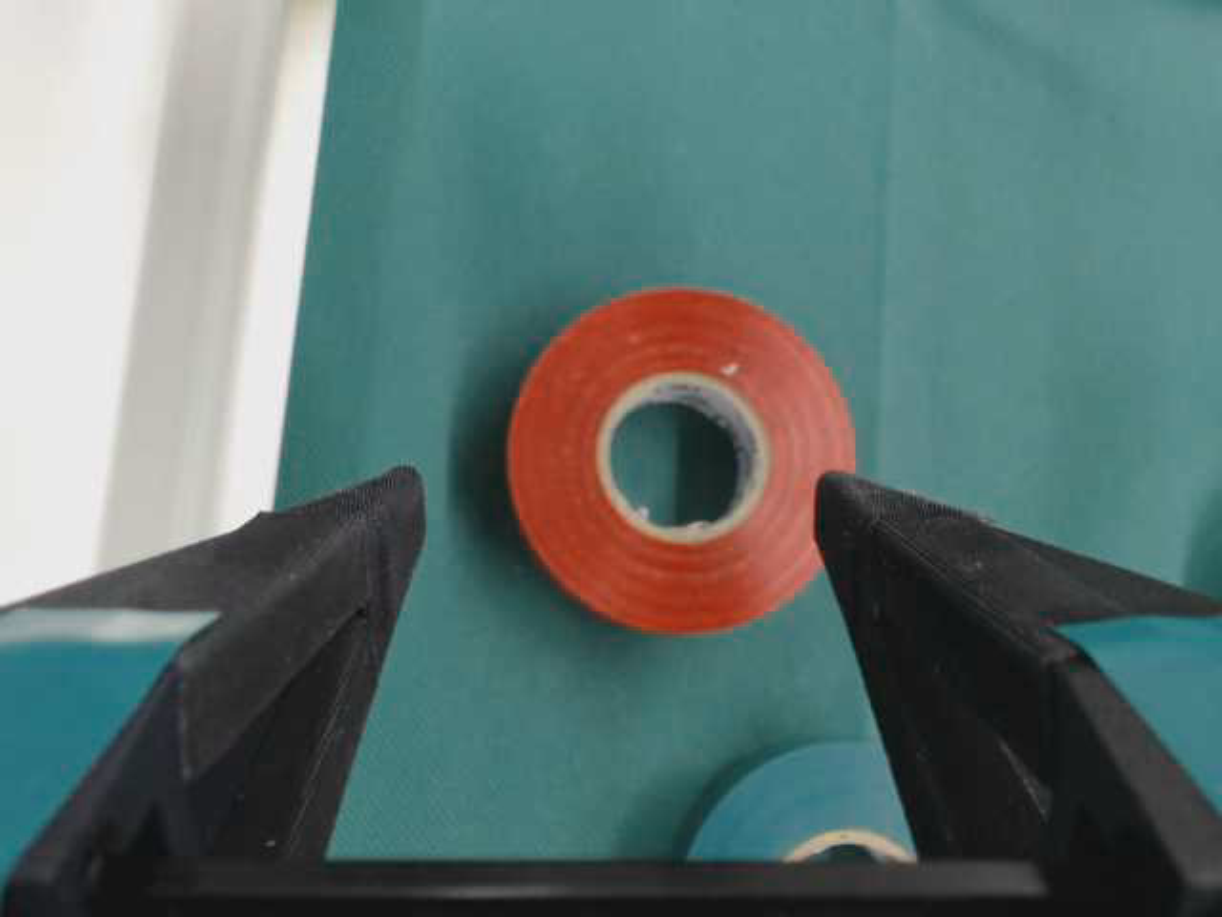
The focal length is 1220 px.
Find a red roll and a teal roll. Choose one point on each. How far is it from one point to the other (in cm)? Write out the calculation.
Red roll: at (701, 348), depth ≈ 25.8 cm
Teal roll: at (821, 801), depth ≈ 24.6 cm
Difference in the image plane ≈ 9.6 cm
Depth difference = 25.8 - 24.6 = 1.2 cm
Distance = √(difference in the image plane² + depth difference²) = √(9.6² + 1.2²) = 9.7 cm
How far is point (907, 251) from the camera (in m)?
0.288
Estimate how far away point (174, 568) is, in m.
0.120
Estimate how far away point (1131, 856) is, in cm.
7.8
